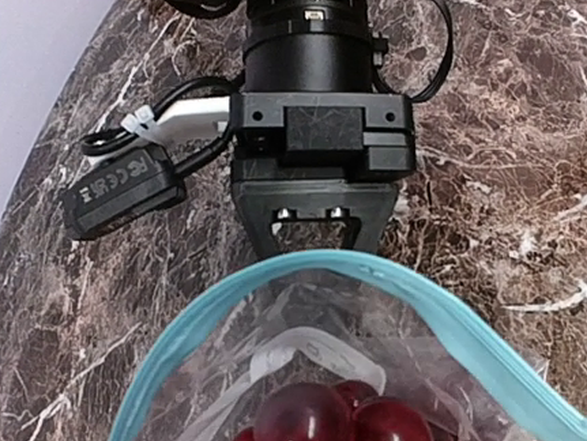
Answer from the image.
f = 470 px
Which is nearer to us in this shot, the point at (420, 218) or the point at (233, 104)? the point at (233, 104)
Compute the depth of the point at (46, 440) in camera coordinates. around 0.308 m
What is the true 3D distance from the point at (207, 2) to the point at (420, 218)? around 0.170 m
